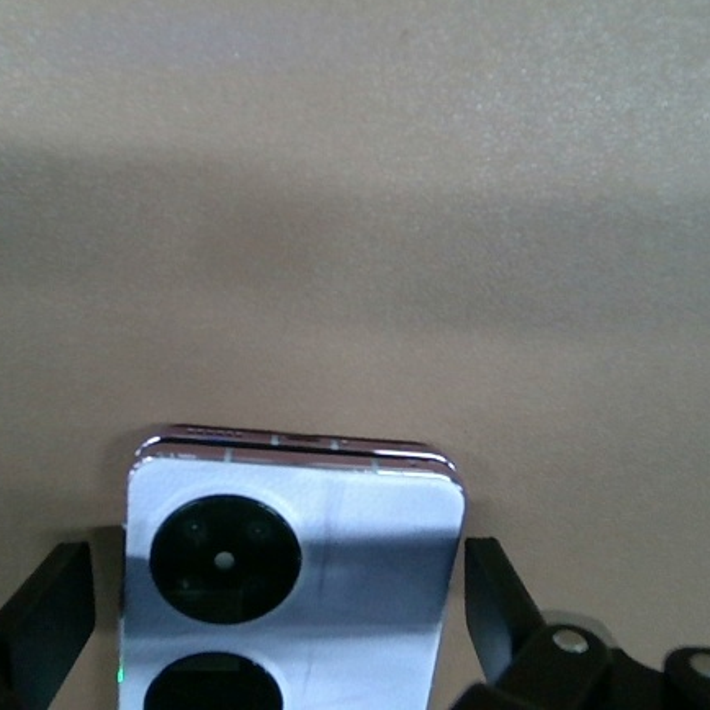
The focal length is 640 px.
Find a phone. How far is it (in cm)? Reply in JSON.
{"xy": [290, 558], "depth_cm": 13.3}
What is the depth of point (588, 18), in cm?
12.8
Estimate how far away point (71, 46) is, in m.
0.123
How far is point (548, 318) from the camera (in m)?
0.143
